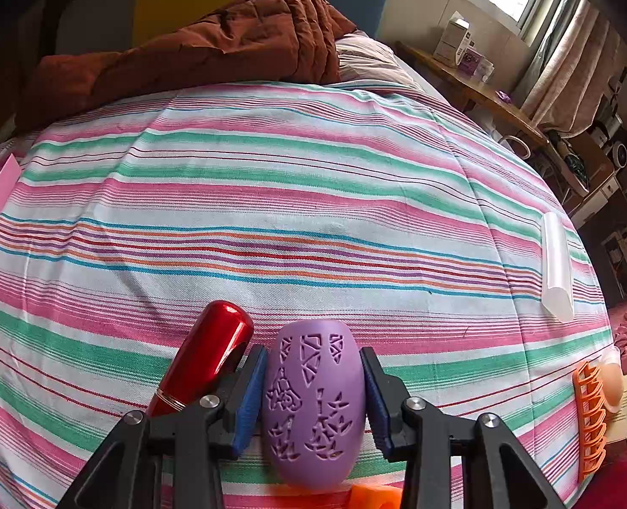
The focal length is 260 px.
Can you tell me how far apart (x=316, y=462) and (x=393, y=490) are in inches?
1.66

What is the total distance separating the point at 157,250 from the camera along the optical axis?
130 millimetres

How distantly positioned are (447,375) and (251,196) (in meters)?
0.162

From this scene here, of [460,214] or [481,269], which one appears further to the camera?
[460,214]

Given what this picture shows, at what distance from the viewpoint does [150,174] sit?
15.9cm

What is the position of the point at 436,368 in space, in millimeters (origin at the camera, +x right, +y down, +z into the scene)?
(70, 62, 124)

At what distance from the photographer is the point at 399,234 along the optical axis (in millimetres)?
171

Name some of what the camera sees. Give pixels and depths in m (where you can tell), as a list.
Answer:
- red metallic cylinder (205,359): 0.089 m
- white bar (556,267)
- striped bedsheet (297,199): 0.170 m
- purple carved egg (314,403): 0.083 m

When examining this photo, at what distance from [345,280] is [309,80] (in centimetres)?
28.9

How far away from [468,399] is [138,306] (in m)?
0.191

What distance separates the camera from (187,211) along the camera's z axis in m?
0.149

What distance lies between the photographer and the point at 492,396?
118 mm

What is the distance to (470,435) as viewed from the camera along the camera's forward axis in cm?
5.8

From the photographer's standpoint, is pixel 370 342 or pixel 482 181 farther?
pixel 482 181

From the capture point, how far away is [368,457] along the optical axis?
0.306 ft

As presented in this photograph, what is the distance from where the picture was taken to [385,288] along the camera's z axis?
0.146 m

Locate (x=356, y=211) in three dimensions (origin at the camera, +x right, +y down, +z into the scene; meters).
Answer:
(0.029, -0.029, 0.173)

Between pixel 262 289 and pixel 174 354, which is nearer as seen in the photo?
pixel 174 354
